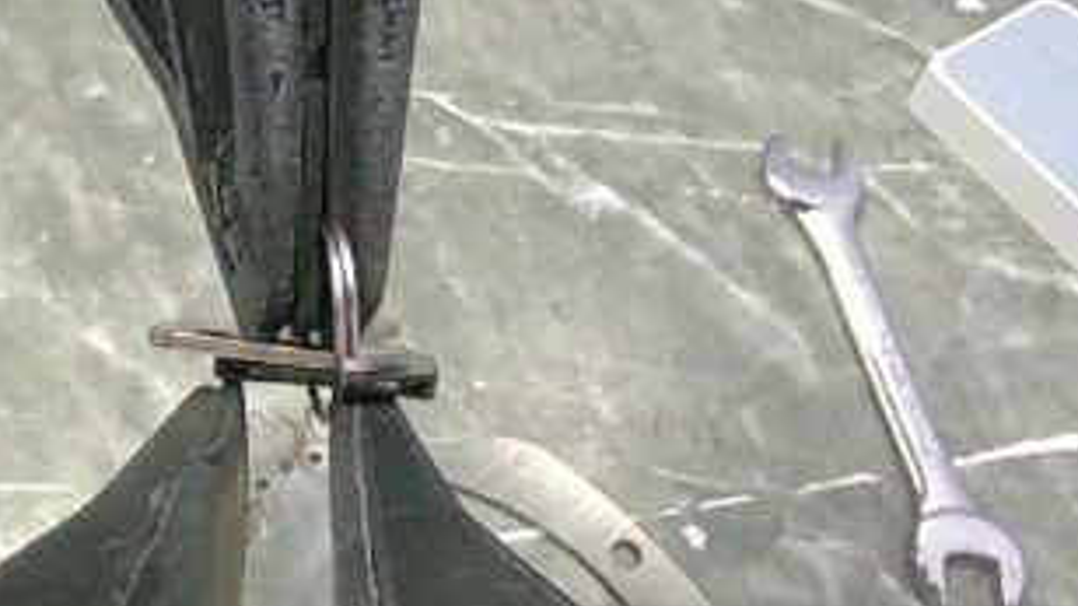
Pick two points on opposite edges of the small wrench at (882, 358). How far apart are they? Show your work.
Physical span ≈ 14.5 cm
Endpoints: (801, 163), (970, 567)
Apparent span = √((970 − 801)² + (567 − 163)²) = 438 px
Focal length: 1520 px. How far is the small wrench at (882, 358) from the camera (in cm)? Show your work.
Depth = focal length × physical span ÷ apparent span = 1520 × 14.5 ÷ 438 = 50.3 cm
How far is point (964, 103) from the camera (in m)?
0.518
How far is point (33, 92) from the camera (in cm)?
51.4
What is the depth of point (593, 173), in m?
0.512
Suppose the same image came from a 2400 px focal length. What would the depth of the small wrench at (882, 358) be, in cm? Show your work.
Depth = focal length × physical span ÷ apparent span = 2400 × 14.5 ÷ 438 = 79.5 cm
